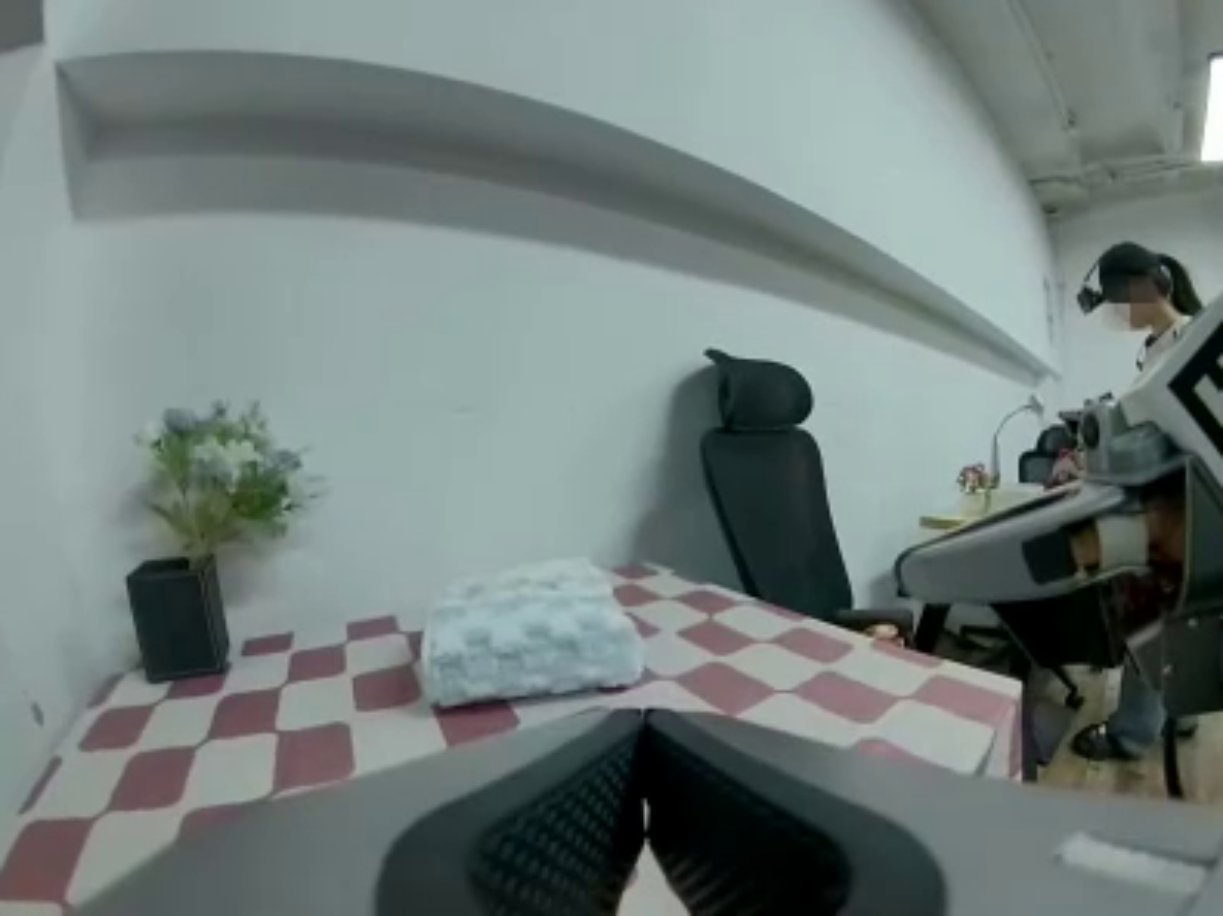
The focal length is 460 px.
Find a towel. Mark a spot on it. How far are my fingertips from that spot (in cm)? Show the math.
Where the fingertips would meet: pixel (668, 693), depth ≈ 11.0 cm
Towel: pixel (530, 629), depth ≈ 38.7 cm
Ahead = object depth - fingertip depth = 38.7 - 11.0 = 27.7 cm
Right of the fingertips ≈ -9.9 cm
Down from the fingertips ≈ 7.7 cm
Distance = √(ahead² + right² + down²) = √(27.7² + (-9.9)² + 7.7²) = 30.4 cm
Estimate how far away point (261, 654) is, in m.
0.449
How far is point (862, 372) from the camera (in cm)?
134.6
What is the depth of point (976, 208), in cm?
171.0
